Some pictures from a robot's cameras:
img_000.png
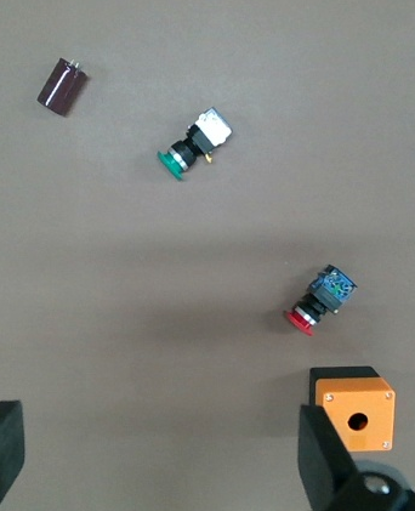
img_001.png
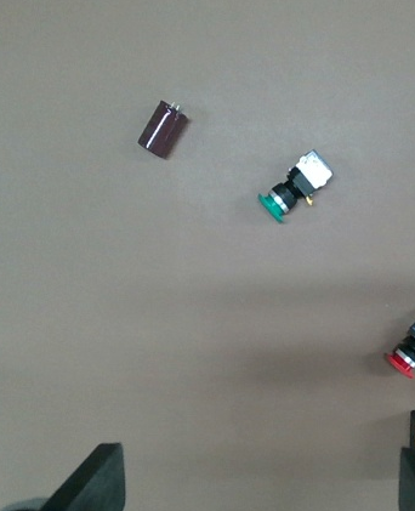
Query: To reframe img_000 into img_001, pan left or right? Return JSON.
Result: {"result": "left"}
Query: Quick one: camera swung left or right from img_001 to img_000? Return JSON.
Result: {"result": "right"}
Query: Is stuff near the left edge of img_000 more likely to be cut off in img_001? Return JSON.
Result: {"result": "no"}
